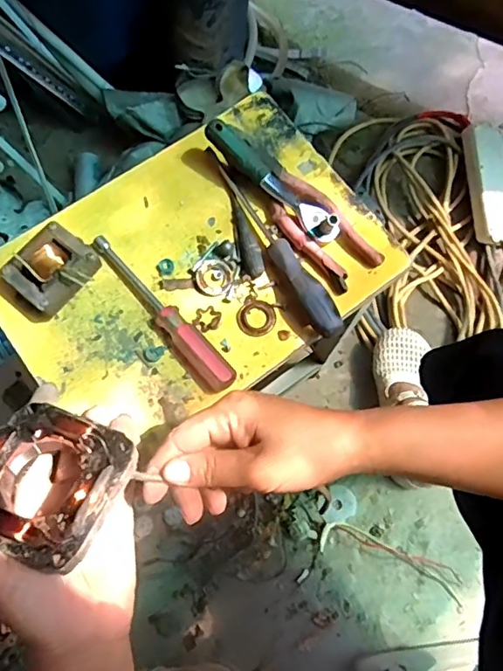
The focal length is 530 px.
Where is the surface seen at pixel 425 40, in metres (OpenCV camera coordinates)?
(0.371, -0.627, 1.135)

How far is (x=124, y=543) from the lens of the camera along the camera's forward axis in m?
0.340

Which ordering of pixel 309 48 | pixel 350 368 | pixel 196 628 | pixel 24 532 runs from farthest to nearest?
pixel 309 48 > pixel 350 368 > pixel 196 628 > pixel 24 532

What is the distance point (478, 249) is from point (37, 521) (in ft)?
2.949

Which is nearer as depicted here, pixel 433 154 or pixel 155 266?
pixel 155 266

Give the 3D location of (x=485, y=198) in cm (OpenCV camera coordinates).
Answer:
(41.4, -24.2, 94.3)

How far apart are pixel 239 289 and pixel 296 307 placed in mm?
53

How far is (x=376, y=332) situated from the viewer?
91.2 cm

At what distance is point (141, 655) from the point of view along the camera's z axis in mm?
764

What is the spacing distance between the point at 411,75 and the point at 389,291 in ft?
1.773

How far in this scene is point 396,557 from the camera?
2.666ft

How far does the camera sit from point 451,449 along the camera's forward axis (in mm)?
330

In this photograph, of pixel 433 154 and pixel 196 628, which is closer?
pixel 196 628

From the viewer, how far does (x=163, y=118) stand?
3.026 ft

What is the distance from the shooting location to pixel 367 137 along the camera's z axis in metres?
1.046

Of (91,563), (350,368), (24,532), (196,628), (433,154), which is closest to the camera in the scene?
(24,532)

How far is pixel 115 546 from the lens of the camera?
0.334m

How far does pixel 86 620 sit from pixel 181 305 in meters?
0.259

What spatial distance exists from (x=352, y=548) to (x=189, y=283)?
0.546 metres

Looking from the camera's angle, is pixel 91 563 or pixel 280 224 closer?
pixel 91 563

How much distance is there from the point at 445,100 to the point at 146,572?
107.1 centimetres

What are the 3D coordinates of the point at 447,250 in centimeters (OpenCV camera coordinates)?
(34.6, -15.0, 94.1)

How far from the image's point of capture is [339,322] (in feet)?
1.465
